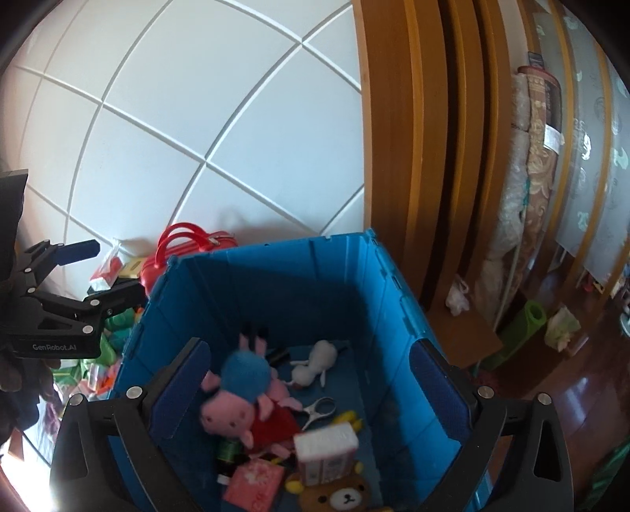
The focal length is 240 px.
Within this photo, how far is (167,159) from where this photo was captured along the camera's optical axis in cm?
54.2

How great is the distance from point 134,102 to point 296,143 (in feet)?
1.636

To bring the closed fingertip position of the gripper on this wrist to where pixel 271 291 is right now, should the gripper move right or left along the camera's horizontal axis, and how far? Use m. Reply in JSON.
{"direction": "left", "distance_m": 0.076}

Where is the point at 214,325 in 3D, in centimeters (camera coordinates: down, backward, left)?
(12.7, -47.9, 20.6)

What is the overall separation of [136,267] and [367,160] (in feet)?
2.475

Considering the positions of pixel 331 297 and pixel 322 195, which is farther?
pixel 322 195

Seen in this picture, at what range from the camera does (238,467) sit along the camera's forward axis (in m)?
0.319

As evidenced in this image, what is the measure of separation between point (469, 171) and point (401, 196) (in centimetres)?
20.3

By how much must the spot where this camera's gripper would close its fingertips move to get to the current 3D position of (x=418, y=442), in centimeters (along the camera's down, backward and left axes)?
(18.2, -8.8, -13.4)

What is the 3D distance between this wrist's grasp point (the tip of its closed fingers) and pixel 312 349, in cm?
42.8

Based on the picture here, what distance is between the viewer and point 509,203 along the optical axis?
59.0 cm

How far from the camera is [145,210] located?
2.068 ft

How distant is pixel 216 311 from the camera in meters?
0.486

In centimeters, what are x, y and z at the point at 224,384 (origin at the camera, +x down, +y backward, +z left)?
(21.2, -37.3, 15.2)

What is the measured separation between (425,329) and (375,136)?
1.463ft

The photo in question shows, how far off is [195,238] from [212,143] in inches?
9.85

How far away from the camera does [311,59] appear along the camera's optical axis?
401 millimetres

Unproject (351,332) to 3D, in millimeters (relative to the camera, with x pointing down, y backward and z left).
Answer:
(150, -525, -93)

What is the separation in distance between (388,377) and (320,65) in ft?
2.127

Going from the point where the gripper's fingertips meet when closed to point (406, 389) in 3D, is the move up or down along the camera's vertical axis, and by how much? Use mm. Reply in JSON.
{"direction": "down", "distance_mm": 129}

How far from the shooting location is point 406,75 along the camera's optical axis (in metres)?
0.388

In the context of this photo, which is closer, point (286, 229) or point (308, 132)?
point (308, 132)

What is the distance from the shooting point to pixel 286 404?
40.3cm

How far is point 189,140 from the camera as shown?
516 millimetres

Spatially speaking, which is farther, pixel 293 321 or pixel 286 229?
pixel 286 229
